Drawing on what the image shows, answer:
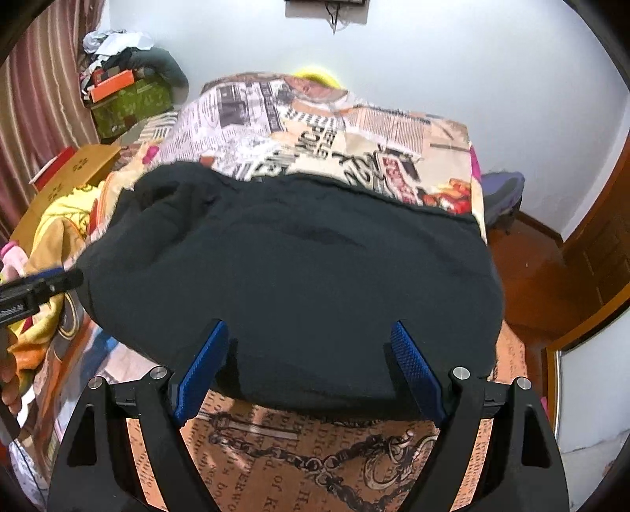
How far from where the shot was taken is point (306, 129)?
18.83 inches

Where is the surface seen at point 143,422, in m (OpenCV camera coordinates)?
(-0.047, 0.046, 0.045)

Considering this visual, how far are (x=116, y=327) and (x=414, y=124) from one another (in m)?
0.65

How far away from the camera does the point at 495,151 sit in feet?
3.27

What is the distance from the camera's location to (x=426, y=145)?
1.576 ft

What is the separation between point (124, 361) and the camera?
152mm

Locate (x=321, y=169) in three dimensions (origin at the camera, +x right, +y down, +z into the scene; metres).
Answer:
(0.019, -0.132, 0.327)

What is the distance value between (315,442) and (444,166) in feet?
1.90

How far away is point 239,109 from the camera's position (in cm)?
46.5

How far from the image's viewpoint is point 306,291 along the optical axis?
138 mm

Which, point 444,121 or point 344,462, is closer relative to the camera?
point 344,462

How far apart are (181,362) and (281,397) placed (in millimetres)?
54

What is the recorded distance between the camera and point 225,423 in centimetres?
12.6

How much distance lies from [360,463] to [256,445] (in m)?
0.07

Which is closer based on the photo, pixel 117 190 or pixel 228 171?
pixel 228 171

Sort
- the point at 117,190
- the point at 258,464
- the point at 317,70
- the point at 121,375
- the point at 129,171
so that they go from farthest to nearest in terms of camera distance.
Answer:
the point at 317,70, the point at 129,171, the point at 117,190, the point at 121,375, the point at 258,464

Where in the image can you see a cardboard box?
(67,173)

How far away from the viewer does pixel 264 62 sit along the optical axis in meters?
1.00

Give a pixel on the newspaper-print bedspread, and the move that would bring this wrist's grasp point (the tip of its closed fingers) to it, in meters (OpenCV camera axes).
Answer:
(327,130), offset (0.041, -0.329, 0.352)
